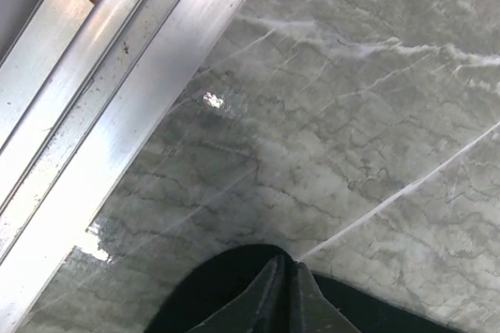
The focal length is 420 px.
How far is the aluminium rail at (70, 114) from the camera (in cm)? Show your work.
Real span ≈ 5.2 cm
Endpoints: (0, 65), (133, 158)
Span in the image = √((133 − 0)² + (158 − 65)²) = 162 px
Depth = focal length × real span / span in the image = 420 × 5.2 / 162 = 13.5 cm
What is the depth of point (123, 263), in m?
0.152
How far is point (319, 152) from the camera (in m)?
0.160
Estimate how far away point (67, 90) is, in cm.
13.9
